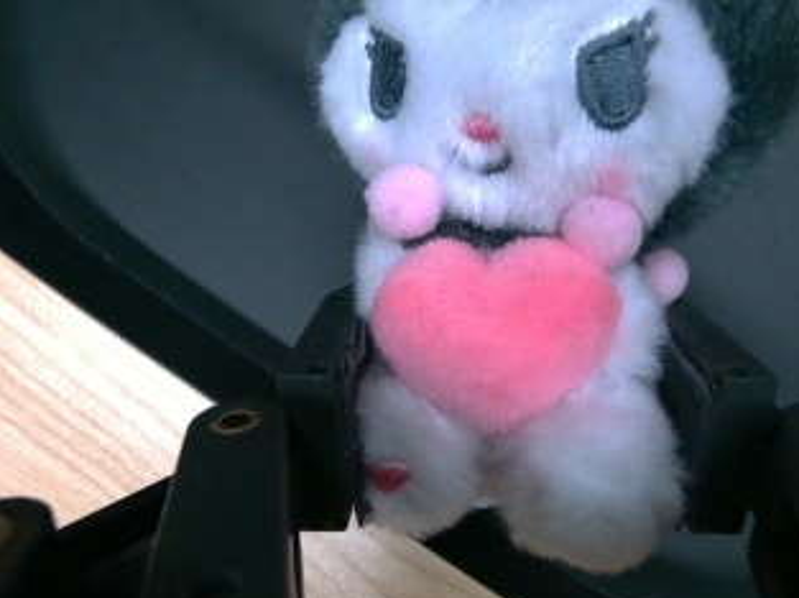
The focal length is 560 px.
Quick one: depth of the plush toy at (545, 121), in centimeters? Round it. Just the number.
6
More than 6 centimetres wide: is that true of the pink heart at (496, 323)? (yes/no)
no
